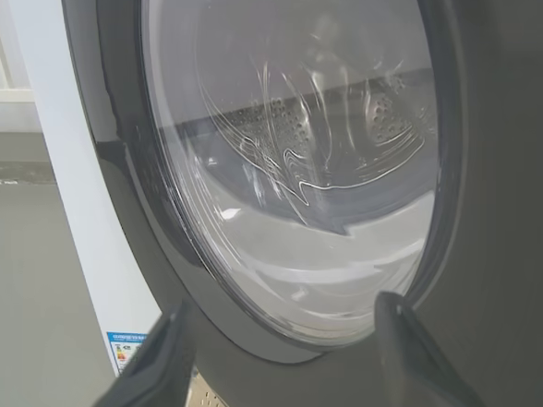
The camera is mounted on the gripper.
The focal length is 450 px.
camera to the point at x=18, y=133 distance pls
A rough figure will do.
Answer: roughly 136 cm
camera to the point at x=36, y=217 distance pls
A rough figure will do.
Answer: roughly 117 cm
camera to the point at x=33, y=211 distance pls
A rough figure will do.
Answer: roughly 119 cm
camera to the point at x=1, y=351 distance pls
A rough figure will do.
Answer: roughly 76 cm
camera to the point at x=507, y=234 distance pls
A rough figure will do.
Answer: roughly 12 cm
